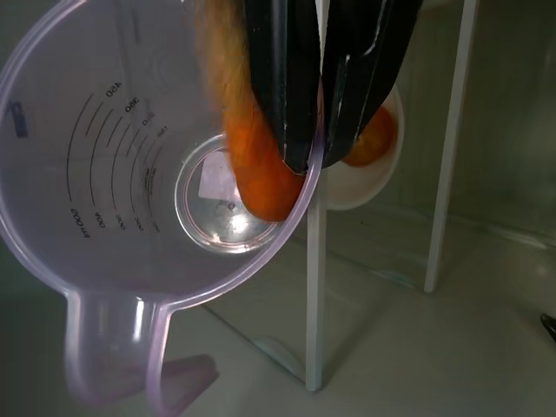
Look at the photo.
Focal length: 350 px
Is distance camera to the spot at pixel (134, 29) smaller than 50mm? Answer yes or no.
no
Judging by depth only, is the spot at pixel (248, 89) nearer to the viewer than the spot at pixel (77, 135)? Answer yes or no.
yes
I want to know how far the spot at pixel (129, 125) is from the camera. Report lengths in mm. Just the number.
156
